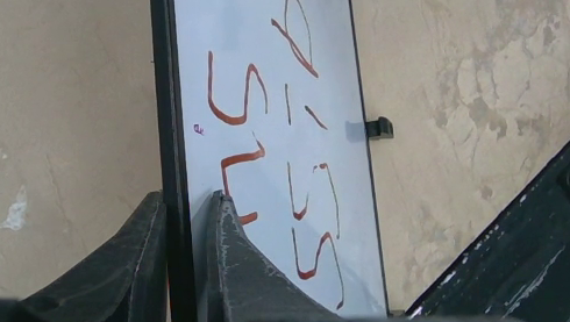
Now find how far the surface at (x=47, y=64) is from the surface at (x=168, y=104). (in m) Around 0.242 metres.
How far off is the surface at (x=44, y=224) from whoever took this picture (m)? Around 0.320 metres.
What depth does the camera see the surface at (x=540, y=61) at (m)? Around 0.529 metres.
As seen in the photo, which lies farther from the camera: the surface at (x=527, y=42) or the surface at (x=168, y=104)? The surface at (x=527, y=42).
